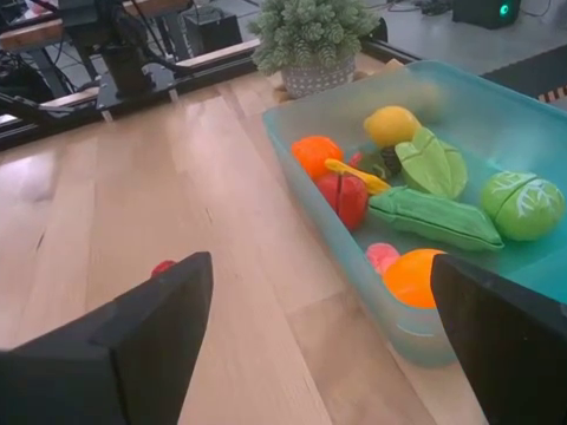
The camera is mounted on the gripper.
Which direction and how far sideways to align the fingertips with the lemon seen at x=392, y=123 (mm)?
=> Right by 86 mm
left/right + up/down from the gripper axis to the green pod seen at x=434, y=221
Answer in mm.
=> Right by 91 mm / down by 47 mm
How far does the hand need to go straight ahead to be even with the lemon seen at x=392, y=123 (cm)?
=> 27.1 cm
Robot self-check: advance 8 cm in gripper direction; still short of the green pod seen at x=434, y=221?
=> Yes
